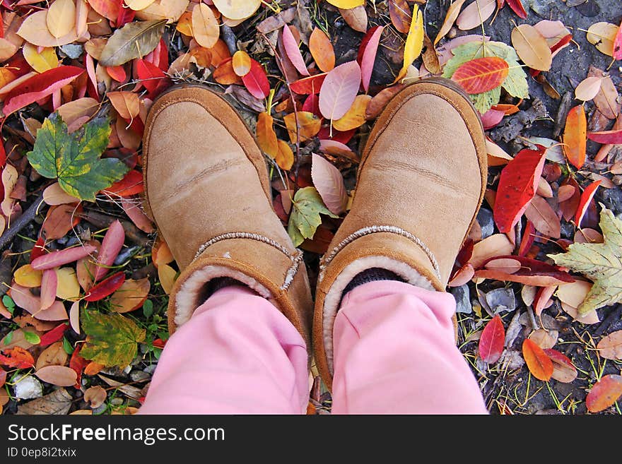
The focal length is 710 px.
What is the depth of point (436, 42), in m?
0.614
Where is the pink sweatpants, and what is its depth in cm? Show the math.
Pixel: (276, 357)
Endpoints: (157, 368), (459, 354)
Size in the image = sqrt((459 - 157)^2 + (368 - 354)^2) = 302 px
Physical size: about 19.7 cm
Depth = focal length * physical size / size in the image = 710 * 19.7 / 302 = 46.3 cm
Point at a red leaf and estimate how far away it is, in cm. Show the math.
Pixel: (517, 187)
Endpoints: (499, 230), (534, 150)
Size in the image = sqrt((534 - 499)^2 + (230 - 150)^2) = 87 px
Physical size: about 7.6 cm
Depth = focal length * physical size / size in the image = 710 * 7.6 / 87 = 62.0 cm
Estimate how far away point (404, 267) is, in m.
0.513
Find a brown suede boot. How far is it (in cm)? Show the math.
Pixel: (406, 200)
Endpoints: (319, 371), (461, 94)
Size in the image = sqrt((461 - 319)^2 + (371 - 94)^2) = 311 px
Physical size: about 26.5 cm
Depth = focal length * physical size / size in the image = 710 * 26.5 / 311 = 60.5 cm
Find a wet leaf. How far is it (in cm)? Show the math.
Pixel: (76, 156)
Endpoints: (37, 135), (119, 179)
Size in the image = sqrt((119 - 37)^2 + (179 - 135)^2) = 93 px
Physical size: about 7.8 cm
Depth = focal length * physical size / size in the image = 710 * 7.8 / 93 = 59.5 cm
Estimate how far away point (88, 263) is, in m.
0.624
